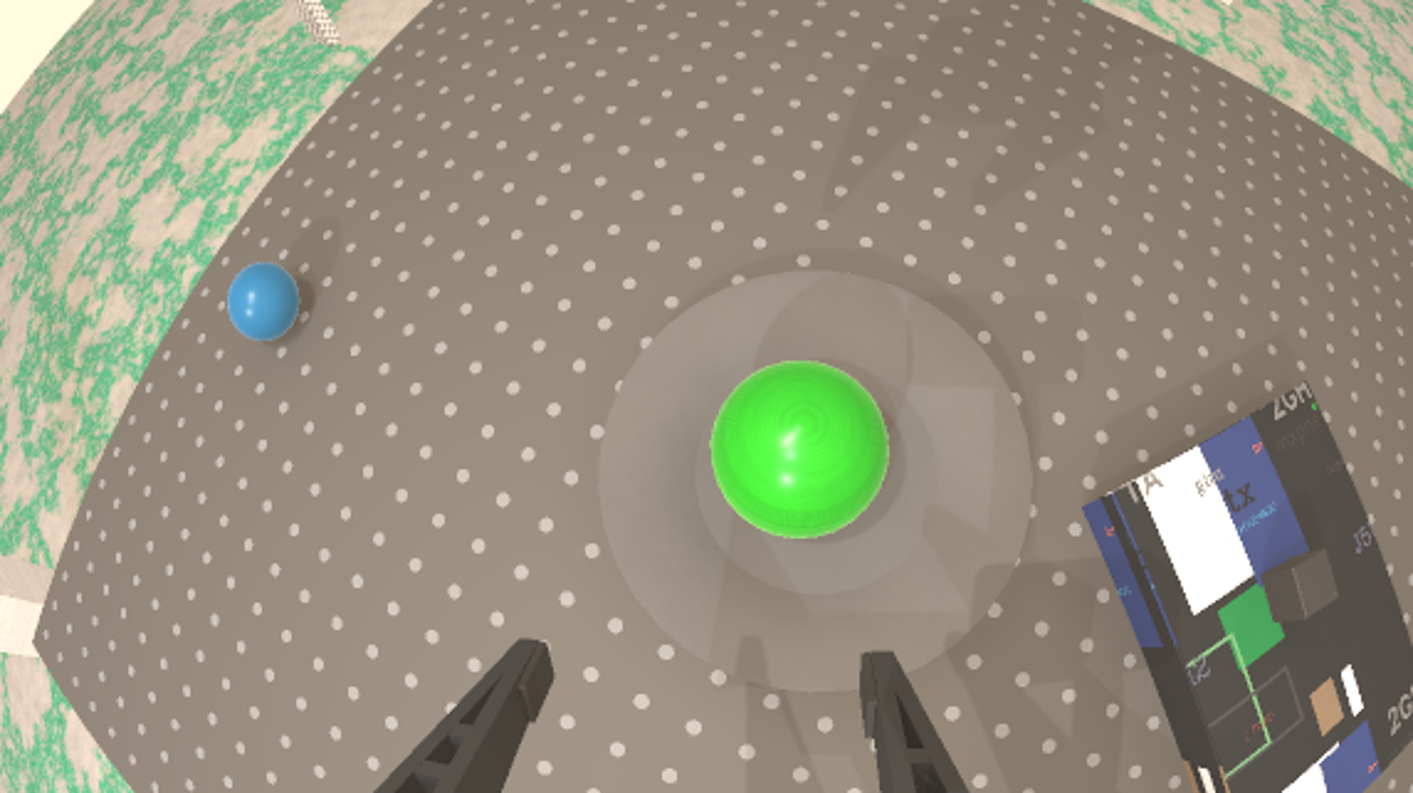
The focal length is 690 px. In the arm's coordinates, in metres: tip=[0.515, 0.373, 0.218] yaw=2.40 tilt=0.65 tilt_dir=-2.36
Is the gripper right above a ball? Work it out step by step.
Ball: at (799, 448)
Spot straight below the gripper: (735, 650)
Offset right in the image ~ 0.022 m
Offset up in the image ~ 0.068 m
Image right, in the arm's axes = (cos(yaw), sin(yaw)) = (cos(2.40), sin(2.40)) = (-0.737, 0.675)
Image up, in the arm's axes = (-sin(yaw), cos(yaw)) = (-0.675, -0.737)
Move = offset right * image right + offset up * image up = 0.022 * (-0.737, 0.675) + 0.068 * (-0.675, -0.737) = (-0.062, -0.035) m
Target = tip + move = (0.515, 0.373) + (-0.062, -0.035) = (0.453, 0.338) m
Length of the move = sqrt((-0.062)**2 + (-0.035)**2) = 0.071 m
Lined up (within 0.02 m)? 0.071 >= 0.02, so no
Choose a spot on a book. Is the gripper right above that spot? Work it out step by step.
Book: at (1246, 673)
Spot straight below the gripper: (735, 650)
Offset right in the image ~ 0.217 m
Offset up in the image ~ -0.029 m
Image right, in the arm's axes = (cos(yaw), sin(yaw)) = (cos(2.40), sin(2.40)) = (-0.737, 0.675)
Image up, in the arm's axes = (-sin(yaw), cos(yaw)) = (-0.675, -0.737)
Move = offset right * image right + offset up * image up = 0.217 * (-0.737, 0.675) + (-0.029) * (-0.675, -0.737) = (-0.140, 0.168) m
Target = tip + move = (0.515, 0.373) + (-0.140, 0.168) = (0.375, 0.541) m
Length of the move = sqrt((-0.140)**2 + 0.168**2) = 0.219 m
Lined up (within 0.02 m)? 0.219 >= 0.02, so no
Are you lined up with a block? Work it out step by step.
Block: at (1300, 586)
Spot straight below the gripper: (735, 650)
Offset right in the image ~ 0.232 m
Offset up in the image ~ 0.005 m
Image right, in the arm's axes = (cos(yaw), sin(yaw)) = (cos(2.40), sin(2.40)) = (-0.737, 0.675)
Image up, in the arm's axes = (-sin(yaw), cos(yaw)) = (-0.675, -0.737)
Move = offset right * image right + offset up * image up = 0.232 * (-0.737, 0.675) + 0.005 * (-0.675, -0.737) = (-0.174, 0.153) m
Target = tip + move = (0.515, 0.373) + (-0.174, 0.153) = (0.341, 0.526) m
Length of the move = sqrt((-0.174)**2 + 0.153**2) = 0.232 m
Lined up (within 0.02 m)? 0.232 >= 0.02, so no
